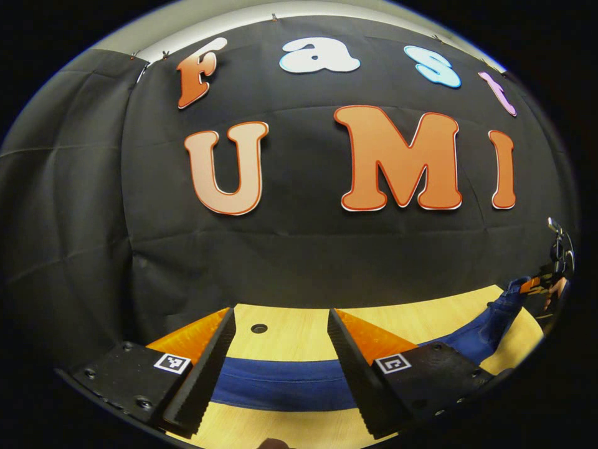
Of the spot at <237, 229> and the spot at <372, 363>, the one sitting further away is the spot at <237, 229>.
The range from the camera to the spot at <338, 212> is 52.6cm.
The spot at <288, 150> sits 49.2cm from the camera.
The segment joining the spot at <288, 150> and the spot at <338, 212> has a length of 22.8cm.
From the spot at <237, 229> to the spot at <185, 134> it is 42.0cm.
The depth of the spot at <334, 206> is 52.3cm.
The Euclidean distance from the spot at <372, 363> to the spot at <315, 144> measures 50.7cm.
